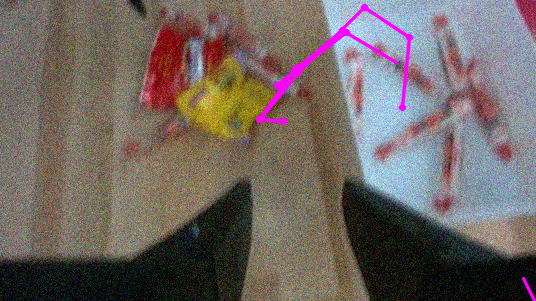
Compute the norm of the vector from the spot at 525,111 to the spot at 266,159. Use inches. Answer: 7.6
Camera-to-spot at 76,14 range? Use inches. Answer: 12.9
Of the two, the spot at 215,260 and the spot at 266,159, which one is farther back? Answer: spot at 266,159
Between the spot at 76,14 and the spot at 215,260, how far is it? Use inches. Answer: 14.6
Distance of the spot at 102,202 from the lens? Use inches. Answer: 10.4
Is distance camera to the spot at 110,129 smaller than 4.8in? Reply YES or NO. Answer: NO
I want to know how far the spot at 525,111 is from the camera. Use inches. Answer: 8.2
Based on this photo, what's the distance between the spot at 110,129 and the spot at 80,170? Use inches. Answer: 1.7
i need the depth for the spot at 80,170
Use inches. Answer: 10.9
